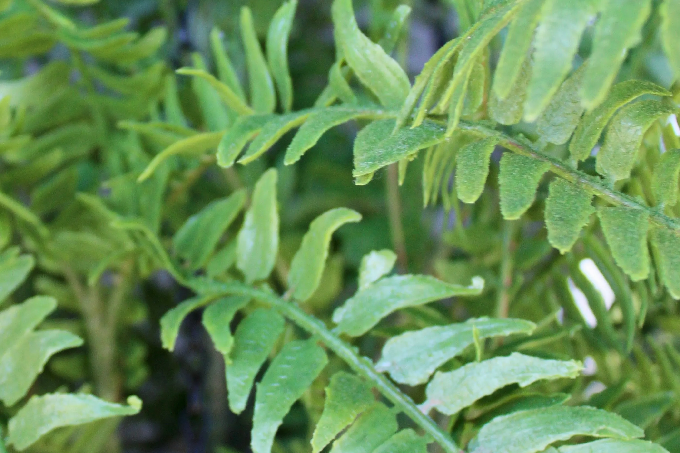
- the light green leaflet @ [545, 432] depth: 14.6 inches
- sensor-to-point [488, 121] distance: 15.2 inches
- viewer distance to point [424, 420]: 15.3 inches
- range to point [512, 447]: 14.8 inches
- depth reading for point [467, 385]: 15.1 inches
